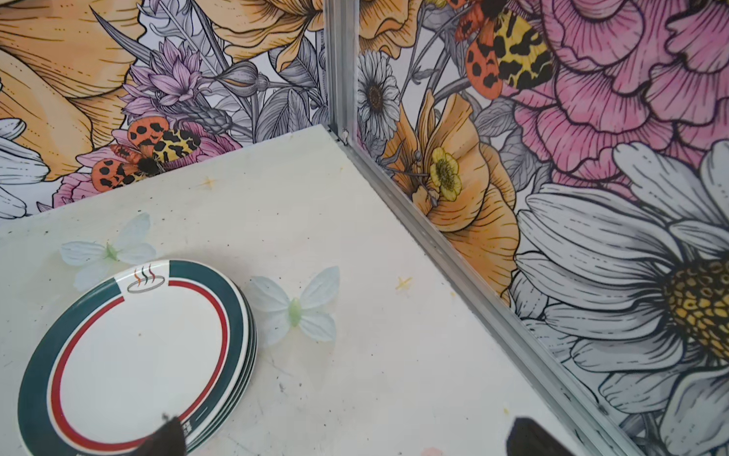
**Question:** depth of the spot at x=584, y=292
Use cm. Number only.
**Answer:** 31.7

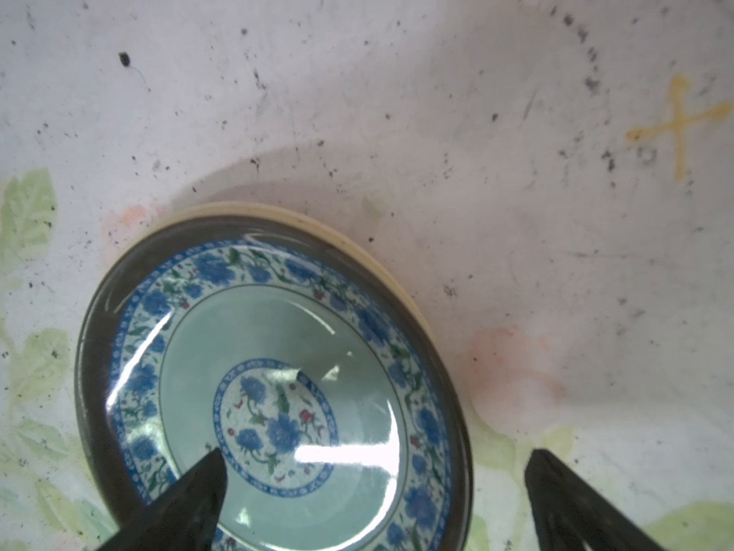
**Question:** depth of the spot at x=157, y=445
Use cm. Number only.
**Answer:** 13.3

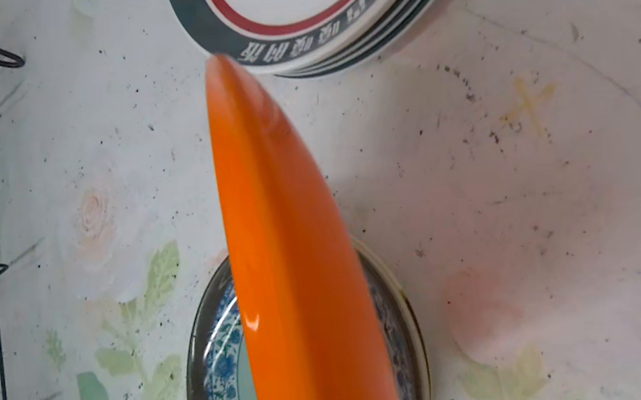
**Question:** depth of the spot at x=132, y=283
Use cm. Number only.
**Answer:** 35.7

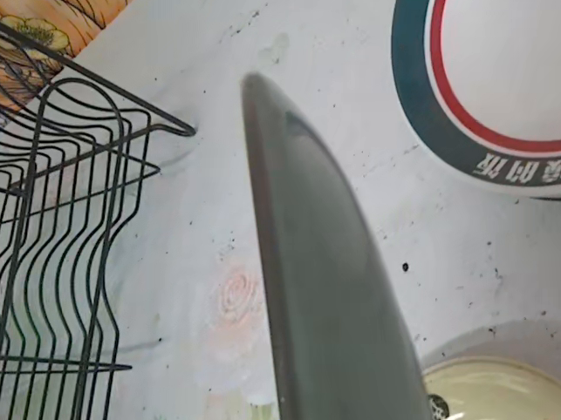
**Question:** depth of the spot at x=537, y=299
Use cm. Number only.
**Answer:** 24.2

